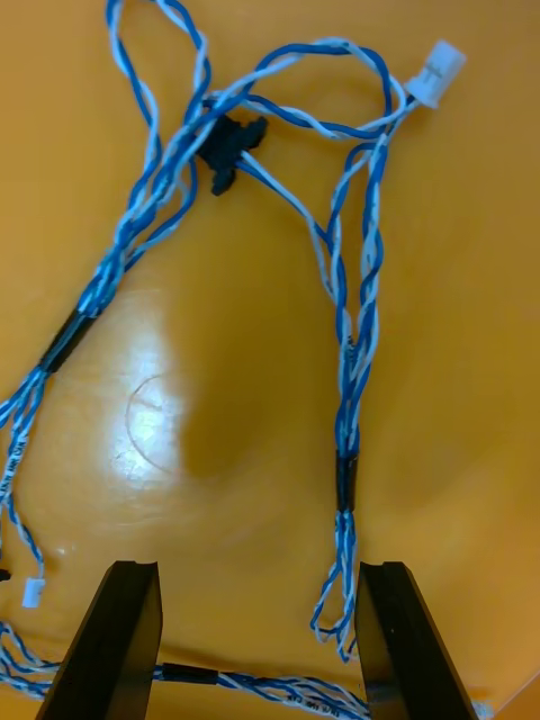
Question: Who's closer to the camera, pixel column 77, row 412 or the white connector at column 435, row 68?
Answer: The white connector at column 435, row 68

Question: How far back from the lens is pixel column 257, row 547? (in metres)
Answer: 0.127 m

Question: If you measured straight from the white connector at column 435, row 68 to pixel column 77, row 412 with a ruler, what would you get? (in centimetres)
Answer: 10.5 cm

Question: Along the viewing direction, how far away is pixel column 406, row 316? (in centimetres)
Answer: 9.5 cm

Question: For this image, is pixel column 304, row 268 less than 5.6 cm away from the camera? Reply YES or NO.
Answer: NO

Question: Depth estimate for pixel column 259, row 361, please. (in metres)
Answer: 0.102 m

